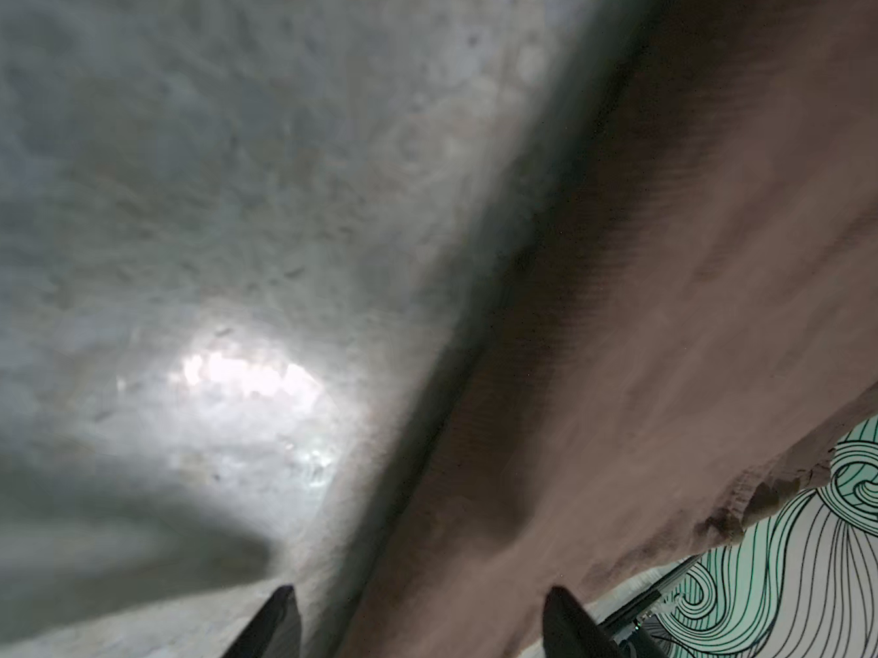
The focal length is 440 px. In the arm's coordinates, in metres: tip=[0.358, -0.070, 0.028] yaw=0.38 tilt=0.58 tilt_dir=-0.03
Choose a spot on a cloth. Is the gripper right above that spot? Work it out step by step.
Cloth: at (816, 168)
Going straight down, the gripper lands at: (371, 523)
Offset right in the picture: about 0.076 m
Offset up in the picture: about 0.076 m
Picture right, in the arm's axes = (cos(yaw), sin(yaw)) = (cos(0.38), sin(0.38)) = (0.929, 0.371)
Picture up, in the arm's axes = (-sin(yaw), cos(yaw)) = (-0.371, 0.929)
Move = offset right * picture right + offset up * picture up = 0.076 * (0.929, 0.371) + 0.076 * (-0.371, 0.929) = (0.042, 0.099) m
Goal = tip + move = (0.358, -0.070) + (0.042, 0.099) = (0.400, 0.029) m
Distance to move = sqrt(0.042^2 + 0.099^2) = 0.108 m
Lined up (within 0.02 m)? 0.108 >= 0.02, so no
